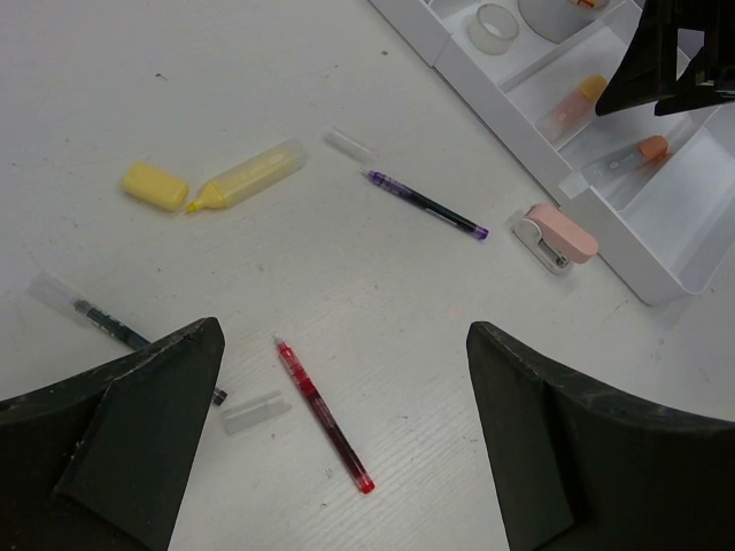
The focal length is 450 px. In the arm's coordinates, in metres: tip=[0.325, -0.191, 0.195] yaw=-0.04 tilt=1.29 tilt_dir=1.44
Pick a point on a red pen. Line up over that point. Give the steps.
Red pen: pixel (350, 459)
Where the gripper would land: (278, 398)
Error right in the picture: about 0.051 m
Error up in the picture: about -0.038 m
Picture right, in the arm's axes = (cos(yaw), sin(yaw)) = (cos(-0.04), sin(-0.04)) = (0.999, -0.040)
Picture up, in the arm's axes = (-sin(yaw), cos(yaw)) = (0.040, 0.999)
Move = error right * picture right + error up * picture up = 0.051 * (0.999, -0.040) + (-0.038) * (0.040, 0.999) = (0.049, -0.040) m
New position = tip + move = (0.325, -0.191) + (0.049, -0.040) = (0.374, -0.231) m
Distance to move = sqrt(0.049^2 + (-0.040)^2) = 0.063 m
Lined up to begin with (within 0.02 m)? 0.063 >= 0.02, so no
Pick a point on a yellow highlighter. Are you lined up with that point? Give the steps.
Yellow highlighter: pixel (277, 163)
Where the gripper would land: (278, 398)
Error right in the picture: about -0.016 m
Error up in the picture: about 0.177 m
Picture right, in the arm's axes = (cos(yaw), sin(yaw)) = (cos(-0.04), sin(-0.04)) = (0.999, -0.040)
Picture up, in the arm's axes = (-sin(yaw), cos(yaw)) = (0.040, 0.999)
Move = error right * picture right + error up * picture up = -0.016 * (0.999, -0.040) + 0.177 * (0.040, 0.999) = (-0.009, 0.177) m
New position = tip + move = (0.325, -0.191) + (-0.009, 0.177) = (0.316, -0.014) m
Distance to move = sqrt((-0.009)^2 + 0.177^2) = 0.177 m
Lined up (within 0.02 m)? 0.177 >= 0.02, so no
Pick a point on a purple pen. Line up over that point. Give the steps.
Purple pen: pixel (379, 178)
Where the gripper would land: (278, 398)
Error right in the picture: about 0.069 m
Error up in the picture: about 0.180 m
Picture right, in the arm's axes = (cos(yaw), sin(yaw)) = (cos(-0.04), sin(-0.04)) = (0.999, -0.040)
Picture up, in the arm's axes = (-sin(yaw), cos(yaw)) = (0.040, 0.999)
Move = error right * picture right + error up * picture up = 0.069 * (0.999, -0.040) + 0.180 * (0.040, 0.999) = (0.076, 0.177) m
New position = tip + move = (0.325, -0.191) + (0.076, 0.177) = (0.401, -0.014) m
Distance to move = sqrt(0.076^2 + 0.177^2) = 0.193 m
Lined up to begin with (within 0.02 m)? 0.193 >= 0.02, so no
